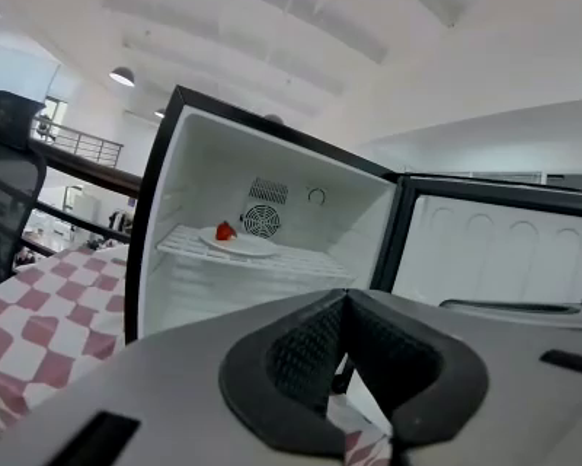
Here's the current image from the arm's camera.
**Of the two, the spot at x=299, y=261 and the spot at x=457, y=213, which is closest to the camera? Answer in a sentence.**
From the camera's viewpoint, the closer of the spot at x=299, y=261 and the spot at x=457, y=213 is the spot at x=457, y=213.

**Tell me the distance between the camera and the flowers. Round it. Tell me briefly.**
This photo doesn't show any flowers.

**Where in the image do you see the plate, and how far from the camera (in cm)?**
x=240, y=243, 45 centimetres

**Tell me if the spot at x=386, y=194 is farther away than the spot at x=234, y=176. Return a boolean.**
False

